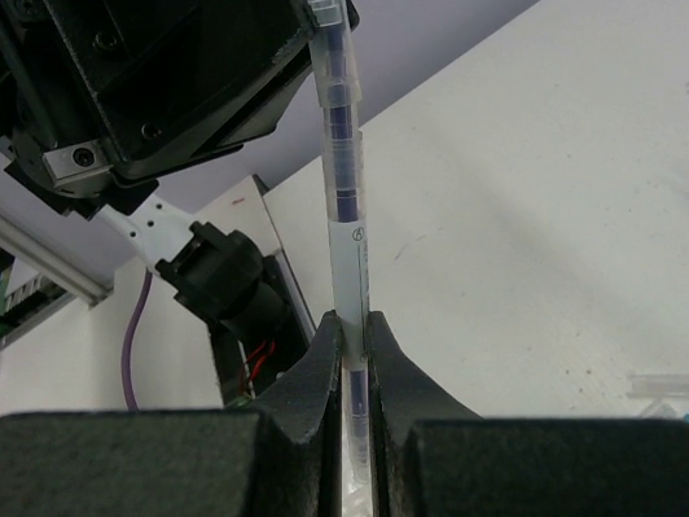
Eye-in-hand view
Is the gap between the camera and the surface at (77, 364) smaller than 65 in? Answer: yes
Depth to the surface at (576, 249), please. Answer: I'd estimate 453 mm.
